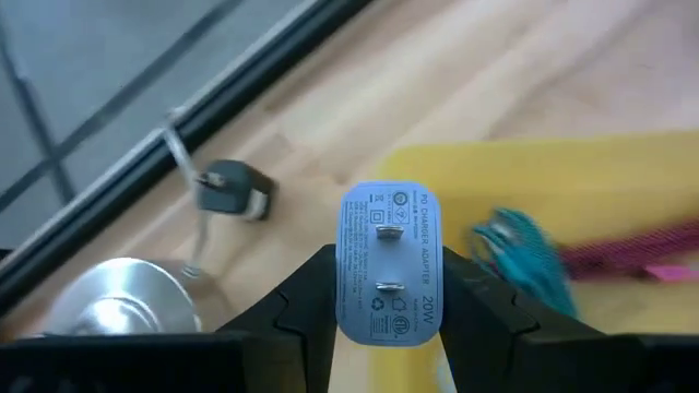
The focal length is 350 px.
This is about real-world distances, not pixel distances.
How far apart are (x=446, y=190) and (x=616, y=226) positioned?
9.2cm

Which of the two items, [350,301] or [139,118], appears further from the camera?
[139,118]

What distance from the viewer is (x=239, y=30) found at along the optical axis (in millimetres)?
1373

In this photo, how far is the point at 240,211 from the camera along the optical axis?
0.212m

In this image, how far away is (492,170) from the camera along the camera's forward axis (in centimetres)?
21.4

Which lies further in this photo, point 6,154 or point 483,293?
point 6,154

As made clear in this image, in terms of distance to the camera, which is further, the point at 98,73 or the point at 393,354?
the point at 98,73

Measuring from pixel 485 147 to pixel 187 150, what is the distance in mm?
212

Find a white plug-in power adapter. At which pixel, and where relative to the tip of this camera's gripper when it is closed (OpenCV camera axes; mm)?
[389,265], offset (-1, -2, -19)

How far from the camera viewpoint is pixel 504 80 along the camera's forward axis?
0.225 m

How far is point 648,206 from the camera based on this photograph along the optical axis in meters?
0.191

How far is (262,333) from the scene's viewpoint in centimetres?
5.7

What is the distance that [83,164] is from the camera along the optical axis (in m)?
1.423

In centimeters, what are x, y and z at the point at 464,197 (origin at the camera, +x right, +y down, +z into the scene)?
(6.7, -0.2, 21.0)

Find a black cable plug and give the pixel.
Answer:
(233, 188)

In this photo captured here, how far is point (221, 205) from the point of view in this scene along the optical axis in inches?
8.32

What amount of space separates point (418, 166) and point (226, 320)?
15.8 cm

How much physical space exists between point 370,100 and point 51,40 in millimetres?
2091

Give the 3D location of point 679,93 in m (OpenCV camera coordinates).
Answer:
(0.186, -0.060, 0.199)
